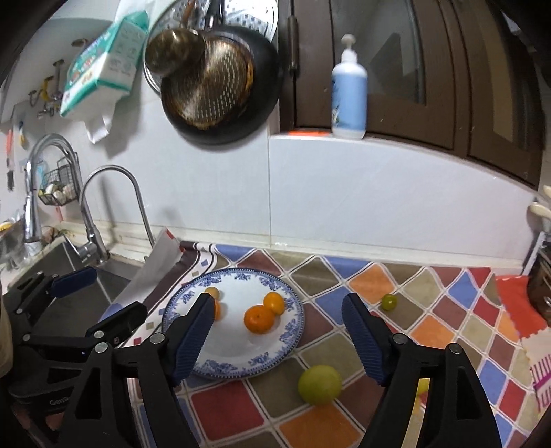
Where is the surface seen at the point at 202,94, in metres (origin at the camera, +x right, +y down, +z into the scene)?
(-0.117, -0.219, 0.259)

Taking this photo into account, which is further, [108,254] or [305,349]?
[108,254]

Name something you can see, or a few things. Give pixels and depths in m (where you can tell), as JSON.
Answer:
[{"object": "plate", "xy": [234, 357], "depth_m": 0.239}, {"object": "chequered mat", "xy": [344, 427]}, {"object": "large green fruit", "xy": [319, 384], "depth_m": 0.178}, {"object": "small green fruit", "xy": [388, 302], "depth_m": 0.299}]

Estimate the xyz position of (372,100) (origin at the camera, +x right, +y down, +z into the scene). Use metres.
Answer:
(0.174, -0.253, 0.307)

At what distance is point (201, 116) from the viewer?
0.280 meters

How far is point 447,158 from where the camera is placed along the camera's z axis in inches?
10.48

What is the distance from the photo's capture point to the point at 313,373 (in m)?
0.190

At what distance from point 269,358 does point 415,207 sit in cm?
33.6

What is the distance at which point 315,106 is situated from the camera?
335mm

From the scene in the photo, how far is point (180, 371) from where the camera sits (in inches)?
2.48

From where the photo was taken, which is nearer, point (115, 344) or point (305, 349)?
point (115, 344)

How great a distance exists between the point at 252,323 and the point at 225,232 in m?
0.217

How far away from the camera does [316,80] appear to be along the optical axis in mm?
309

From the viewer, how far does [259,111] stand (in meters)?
0.282

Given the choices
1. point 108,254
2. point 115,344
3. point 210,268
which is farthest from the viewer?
point 108,254

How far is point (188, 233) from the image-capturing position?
1.471ft

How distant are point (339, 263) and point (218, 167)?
280mm

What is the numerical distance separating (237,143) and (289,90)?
0.146 m
